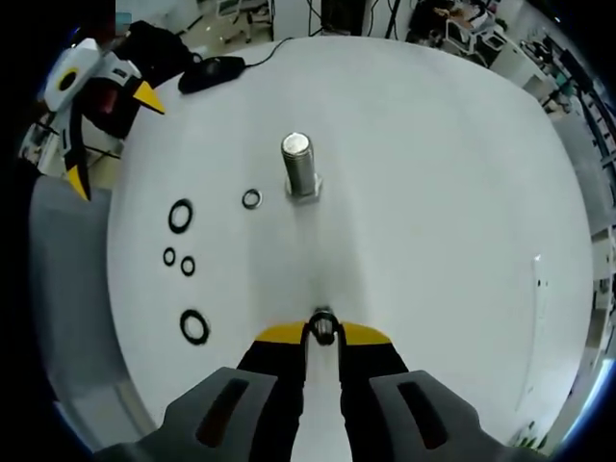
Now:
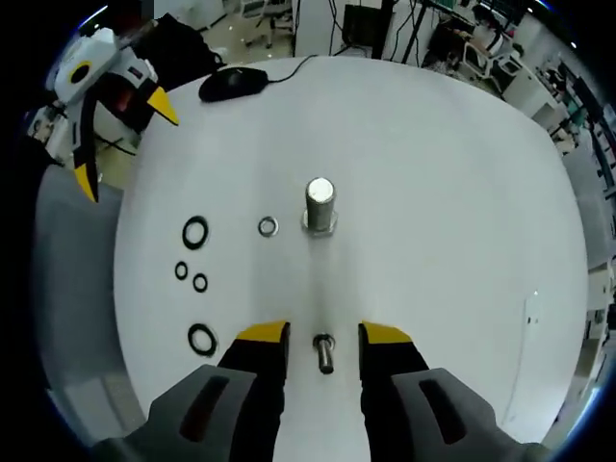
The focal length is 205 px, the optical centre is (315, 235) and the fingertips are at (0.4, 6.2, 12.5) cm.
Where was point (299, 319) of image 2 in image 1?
[291, 294]
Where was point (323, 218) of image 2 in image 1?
[306, 181]
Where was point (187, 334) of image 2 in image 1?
[179, 322]
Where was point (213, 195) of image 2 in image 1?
[197, 179]
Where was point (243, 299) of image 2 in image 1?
[231, 279]
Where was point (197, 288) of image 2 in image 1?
[185, 272]
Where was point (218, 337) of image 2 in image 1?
[210, 323]
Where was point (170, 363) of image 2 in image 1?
[167, 355]
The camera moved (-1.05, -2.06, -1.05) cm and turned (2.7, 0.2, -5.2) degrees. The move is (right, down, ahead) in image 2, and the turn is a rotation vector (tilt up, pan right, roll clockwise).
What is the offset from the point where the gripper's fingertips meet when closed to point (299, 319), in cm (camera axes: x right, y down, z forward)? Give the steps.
Match in image 1: (291, 294)
Lens distortion: too large to triangulate
Depth by eye ≈ 16.7 cm
Right of the camera ≈ -1.3 cm
Down from the camera ≈ 7.3 cm
Offset = (right, down, depth) − fingertips = (-1.3, 7.3, 16.7) − (0.4, 6.2, 12.5) = (-1.7, 1.1, 4.2) cm
Between the fingers? no
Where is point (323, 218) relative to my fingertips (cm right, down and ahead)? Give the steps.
Match in image 1: (306, 181)
Lens distortion: too large to triangulate
Depth by eye ≈ 15.0 cm
Right of the camera = (x − centre x) × depth ÷ focal length = (323 − 315) × 15.0 ÷ 205 = 0.6 cm
Down from the camera = (y − centre y) × depth ÷ focal length = (218 − 235) × 15.0 ÷ 205 = -1.2 cm
Offset = (right, down, depth) − fingertips = (0.6, -1.2, 15.0) − (0.4, 6.2, 12.5) = (0.2, -7.4, 2.5) cm
Between the fingers? no
